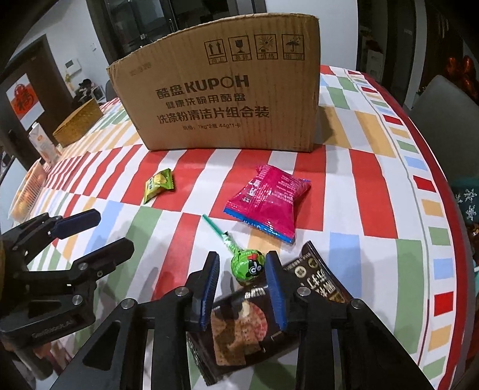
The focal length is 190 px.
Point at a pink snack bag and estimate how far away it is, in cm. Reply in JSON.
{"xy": [263, 205], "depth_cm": 13.9}
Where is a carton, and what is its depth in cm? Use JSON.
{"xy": [236, 82], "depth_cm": 13.9}
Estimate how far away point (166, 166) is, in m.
0.226
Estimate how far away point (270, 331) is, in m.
0.098
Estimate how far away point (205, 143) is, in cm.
22.0
